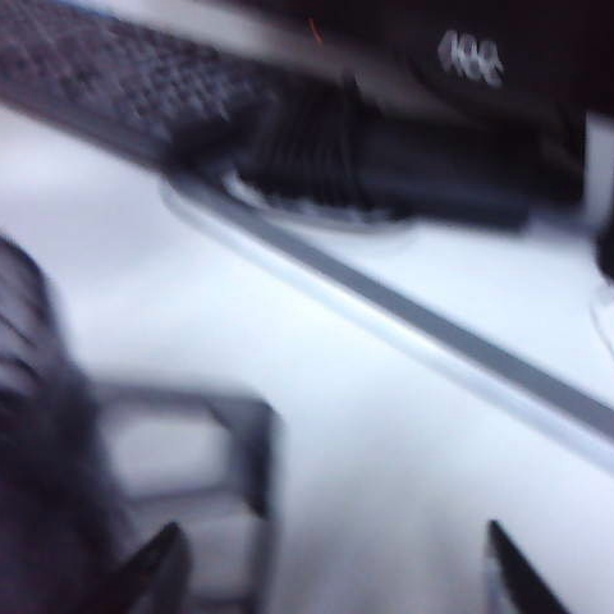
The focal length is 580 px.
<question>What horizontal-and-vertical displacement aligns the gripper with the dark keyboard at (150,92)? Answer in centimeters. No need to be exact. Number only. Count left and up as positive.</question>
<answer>+13, +1</answer>
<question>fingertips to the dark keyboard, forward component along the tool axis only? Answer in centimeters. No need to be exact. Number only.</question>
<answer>27</answer>
